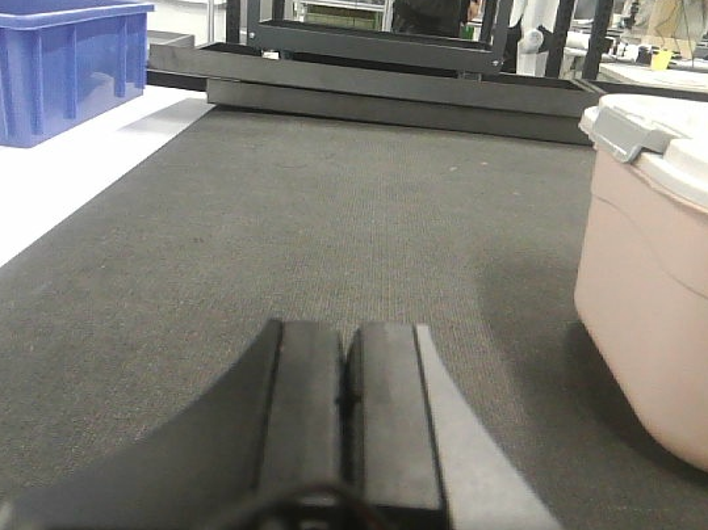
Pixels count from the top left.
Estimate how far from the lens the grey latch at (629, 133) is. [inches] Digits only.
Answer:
13.2
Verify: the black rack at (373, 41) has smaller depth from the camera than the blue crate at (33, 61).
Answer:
No
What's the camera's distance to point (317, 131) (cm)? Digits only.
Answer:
93.5
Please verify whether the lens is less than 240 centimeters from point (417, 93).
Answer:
Yes
